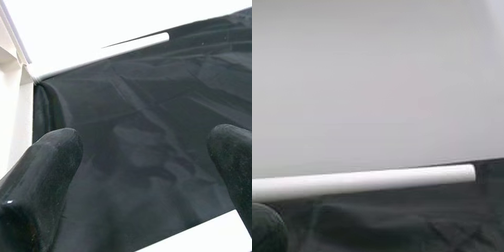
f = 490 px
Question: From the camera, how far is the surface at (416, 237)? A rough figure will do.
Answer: 45 cm

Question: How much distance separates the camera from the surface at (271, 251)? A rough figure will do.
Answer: 9 cm

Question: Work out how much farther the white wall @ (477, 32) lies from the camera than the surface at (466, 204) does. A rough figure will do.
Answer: 13 cm

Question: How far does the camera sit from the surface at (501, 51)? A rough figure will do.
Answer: 65 cm

